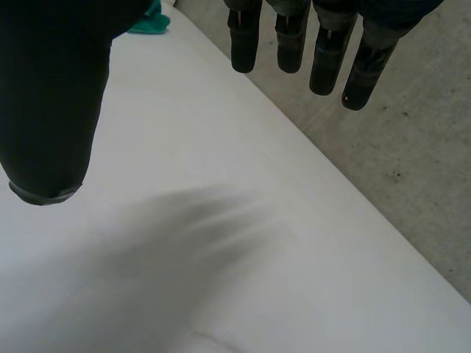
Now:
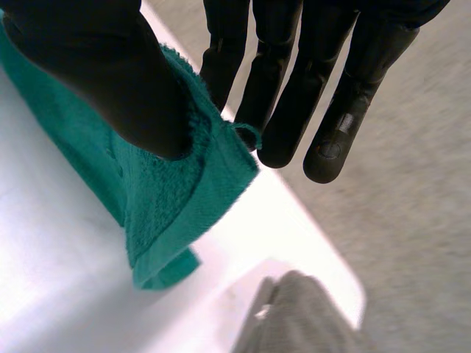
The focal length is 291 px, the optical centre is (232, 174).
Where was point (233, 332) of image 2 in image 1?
out of view
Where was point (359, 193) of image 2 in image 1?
out of view
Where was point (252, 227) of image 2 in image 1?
[411, 315]
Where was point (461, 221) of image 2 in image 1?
out of view
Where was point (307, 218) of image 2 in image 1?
[452, 290]
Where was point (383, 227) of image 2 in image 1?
out of view
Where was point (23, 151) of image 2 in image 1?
[98, 213]
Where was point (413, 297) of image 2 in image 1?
out of view
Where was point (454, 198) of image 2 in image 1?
out of view
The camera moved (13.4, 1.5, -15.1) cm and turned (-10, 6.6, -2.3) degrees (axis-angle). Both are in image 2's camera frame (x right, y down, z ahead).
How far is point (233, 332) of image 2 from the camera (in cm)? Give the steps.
Match in image 1: out of view, so can't triangulate
Depth by eye ≈ 39.1 cm
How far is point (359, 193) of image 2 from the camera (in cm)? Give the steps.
Match in image 1: out of view, so can't triangulate
Depth by eye ≈ 67.9 cm
